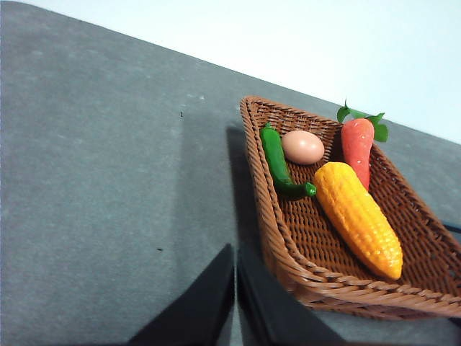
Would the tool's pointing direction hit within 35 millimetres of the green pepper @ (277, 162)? nope
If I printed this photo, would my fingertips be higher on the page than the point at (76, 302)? yep
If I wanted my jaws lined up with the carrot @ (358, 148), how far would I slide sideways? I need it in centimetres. right 15.5 centimetres
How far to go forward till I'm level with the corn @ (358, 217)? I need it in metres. approximately 0.176 metres
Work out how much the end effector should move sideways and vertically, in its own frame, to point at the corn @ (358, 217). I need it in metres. right 0.117 metres and down 0.079 metres
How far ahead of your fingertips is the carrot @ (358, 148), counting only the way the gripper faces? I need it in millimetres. approximately 298 millimetres
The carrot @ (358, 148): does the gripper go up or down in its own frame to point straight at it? down
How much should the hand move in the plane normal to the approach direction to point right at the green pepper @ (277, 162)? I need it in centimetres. right 4.6 centimetres and down 4.7 centimetres
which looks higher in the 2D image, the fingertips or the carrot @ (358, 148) the carrot @ (358, 148)
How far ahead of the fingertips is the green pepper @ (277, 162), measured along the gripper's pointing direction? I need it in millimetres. approximately 246 millimetres
